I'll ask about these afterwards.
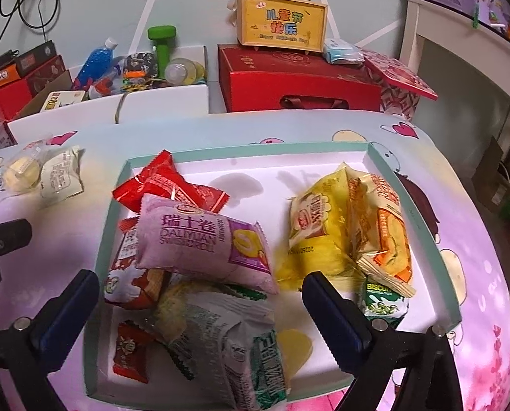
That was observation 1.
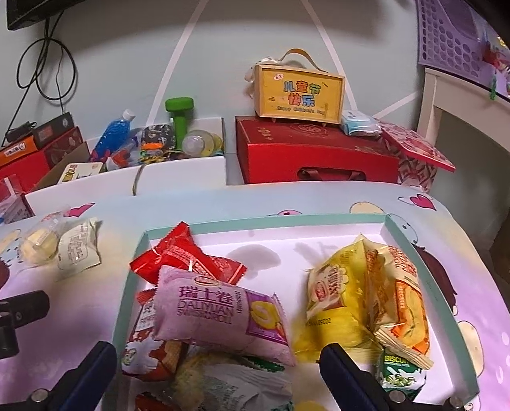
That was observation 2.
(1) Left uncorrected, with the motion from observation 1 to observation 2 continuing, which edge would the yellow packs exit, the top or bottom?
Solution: bottom
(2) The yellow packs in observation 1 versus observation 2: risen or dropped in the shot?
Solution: risen
